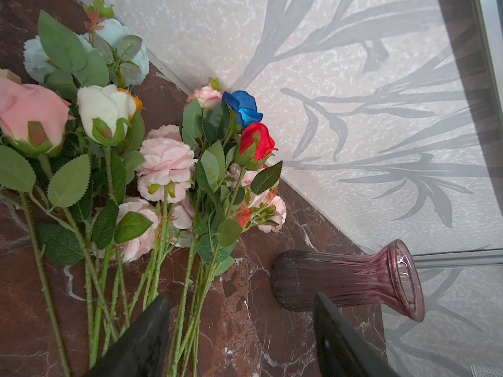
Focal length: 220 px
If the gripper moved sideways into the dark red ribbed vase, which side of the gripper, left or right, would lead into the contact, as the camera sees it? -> Right.
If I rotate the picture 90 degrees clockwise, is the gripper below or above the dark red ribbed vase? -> Above.
